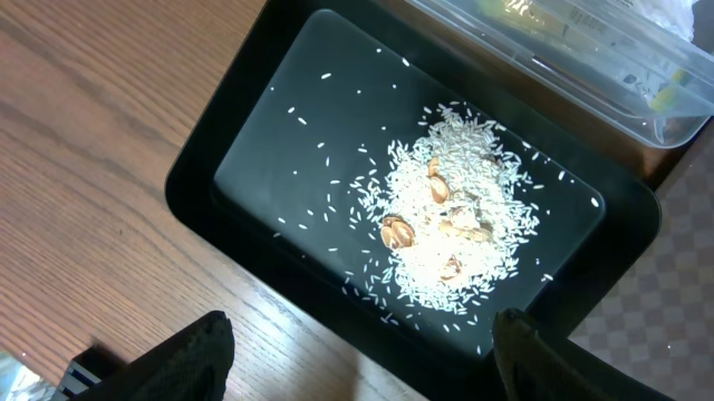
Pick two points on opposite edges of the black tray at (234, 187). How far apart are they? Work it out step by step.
Real size ~ 27.1 cm
Edges: (225, 80), (579, 320)
Size in the image = sqrt((579 - 225)**2 + (320 - 80)**2) = 428 px
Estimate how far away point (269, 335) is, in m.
0.297
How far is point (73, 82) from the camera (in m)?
0.291
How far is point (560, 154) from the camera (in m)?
0.237
